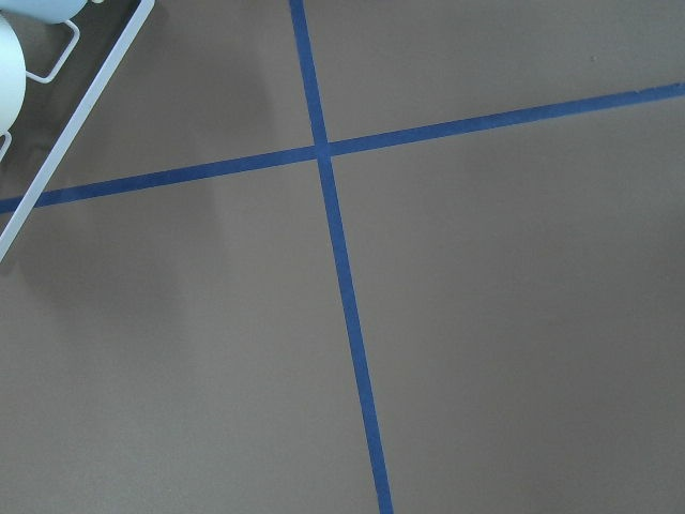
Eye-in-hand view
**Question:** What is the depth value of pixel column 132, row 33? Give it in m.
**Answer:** About 0.348 m.

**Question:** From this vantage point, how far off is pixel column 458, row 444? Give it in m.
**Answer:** It's 0.364 m away.

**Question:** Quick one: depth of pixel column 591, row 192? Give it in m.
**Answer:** Roughly 0.364 m.

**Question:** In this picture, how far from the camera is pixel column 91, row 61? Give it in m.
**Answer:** Estimated at 0.350 m.

